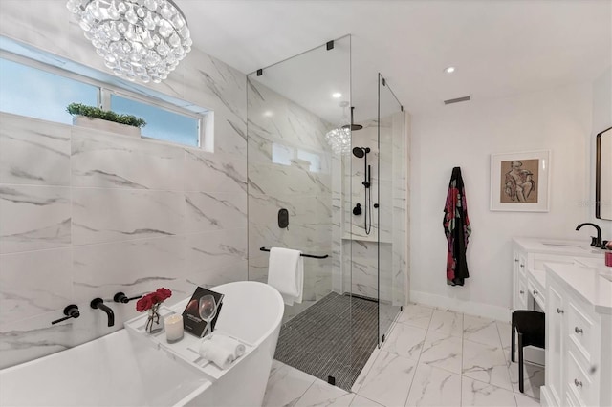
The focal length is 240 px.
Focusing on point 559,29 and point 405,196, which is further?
point 405,196

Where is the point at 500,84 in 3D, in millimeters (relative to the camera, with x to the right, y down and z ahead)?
(2013, -1231, 2504)

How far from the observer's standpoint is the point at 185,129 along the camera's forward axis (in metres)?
2.09

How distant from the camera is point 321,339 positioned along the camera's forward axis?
2.31 m

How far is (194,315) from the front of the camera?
1.53 meters

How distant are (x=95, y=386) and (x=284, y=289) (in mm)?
1290

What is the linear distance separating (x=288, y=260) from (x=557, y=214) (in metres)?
2.92

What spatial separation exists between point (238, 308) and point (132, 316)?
0.75 m

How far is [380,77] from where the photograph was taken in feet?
7.84

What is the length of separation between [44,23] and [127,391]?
215 centimetres

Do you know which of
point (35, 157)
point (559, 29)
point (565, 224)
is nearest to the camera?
point (35, 157)

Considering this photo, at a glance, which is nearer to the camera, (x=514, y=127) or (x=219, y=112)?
(x=219, y=112)

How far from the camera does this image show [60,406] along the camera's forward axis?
1.25 m

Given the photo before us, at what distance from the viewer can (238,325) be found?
2.03 meters

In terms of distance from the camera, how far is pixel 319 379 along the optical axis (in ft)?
6.44

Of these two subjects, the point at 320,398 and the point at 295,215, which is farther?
the point at 295,215

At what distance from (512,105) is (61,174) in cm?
413

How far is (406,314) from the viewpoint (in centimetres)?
306

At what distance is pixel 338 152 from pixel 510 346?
2.54 meters

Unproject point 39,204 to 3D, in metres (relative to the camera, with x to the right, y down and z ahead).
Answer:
(-1.41, 0.01, 1.29)

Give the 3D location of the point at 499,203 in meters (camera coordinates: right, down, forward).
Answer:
(2.30, -0.01, 2.88)

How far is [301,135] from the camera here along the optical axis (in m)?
2.34

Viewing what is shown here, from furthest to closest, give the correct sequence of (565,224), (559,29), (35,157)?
(565,224) → (559,29) → (35,157)
